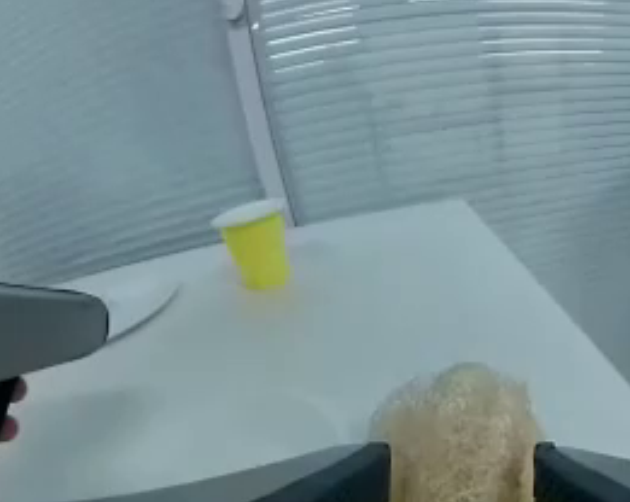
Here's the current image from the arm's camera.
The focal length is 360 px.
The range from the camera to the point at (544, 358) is 174 mm.
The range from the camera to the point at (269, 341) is 286 mm.
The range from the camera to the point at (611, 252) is 540 mm.
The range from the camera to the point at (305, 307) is 320 mm.
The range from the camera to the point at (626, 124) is 453 mm.
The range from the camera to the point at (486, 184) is 542 mm.
